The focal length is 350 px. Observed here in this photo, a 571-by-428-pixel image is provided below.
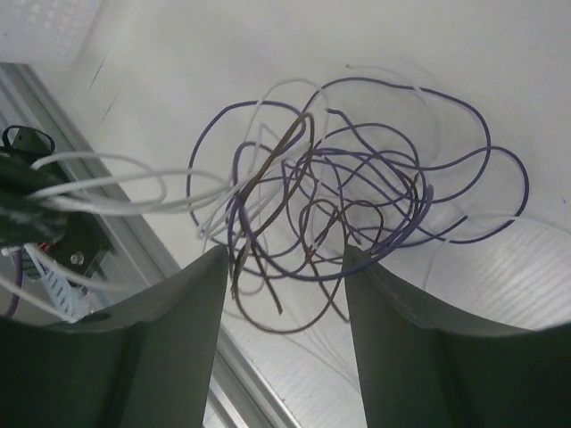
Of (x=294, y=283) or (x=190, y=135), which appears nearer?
(x=294, y=283)

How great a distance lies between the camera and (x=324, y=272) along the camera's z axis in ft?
0.834

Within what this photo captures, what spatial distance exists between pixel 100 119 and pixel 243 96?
172mm

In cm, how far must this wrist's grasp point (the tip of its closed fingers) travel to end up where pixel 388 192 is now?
11.4

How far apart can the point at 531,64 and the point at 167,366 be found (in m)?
0.241

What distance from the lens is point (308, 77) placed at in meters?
0.262

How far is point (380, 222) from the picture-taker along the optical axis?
0.238 m

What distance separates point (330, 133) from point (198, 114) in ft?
0.401

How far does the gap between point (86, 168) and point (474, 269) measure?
369 mm

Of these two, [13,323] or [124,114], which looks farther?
[124,114]

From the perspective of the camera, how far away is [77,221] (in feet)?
1.153

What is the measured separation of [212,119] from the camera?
29.7 cm

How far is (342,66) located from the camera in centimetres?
25.1

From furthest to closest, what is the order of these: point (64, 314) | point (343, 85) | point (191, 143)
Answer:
point (64, 314)
point (191, 143)
point (343, 85)

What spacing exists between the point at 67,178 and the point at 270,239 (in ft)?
0.830

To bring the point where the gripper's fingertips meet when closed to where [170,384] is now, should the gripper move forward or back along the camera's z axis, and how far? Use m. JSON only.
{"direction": "back", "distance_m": 0.069}

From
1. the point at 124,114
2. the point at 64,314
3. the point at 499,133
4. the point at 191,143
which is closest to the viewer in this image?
the point at 499,133

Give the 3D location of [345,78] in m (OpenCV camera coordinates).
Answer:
(0.040, -0.094, 0.249)

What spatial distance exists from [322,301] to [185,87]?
0.217 meters

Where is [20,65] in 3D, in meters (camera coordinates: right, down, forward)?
(-0.322, -0.174, 0.420)

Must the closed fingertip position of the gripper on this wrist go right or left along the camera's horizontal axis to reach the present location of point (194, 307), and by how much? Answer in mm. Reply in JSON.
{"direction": "left", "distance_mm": 25}

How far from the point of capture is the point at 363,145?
243mm

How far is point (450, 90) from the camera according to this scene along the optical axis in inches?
8.72

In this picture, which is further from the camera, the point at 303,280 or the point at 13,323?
the point at 303,280

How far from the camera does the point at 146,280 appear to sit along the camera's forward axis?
0.326 m

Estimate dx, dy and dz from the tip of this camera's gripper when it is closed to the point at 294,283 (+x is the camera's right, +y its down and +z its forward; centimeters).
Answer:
(0.6, 3.7, 11.4)

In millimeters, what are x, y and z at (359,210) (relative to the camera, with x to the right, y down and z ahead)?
(49, -1, 244)
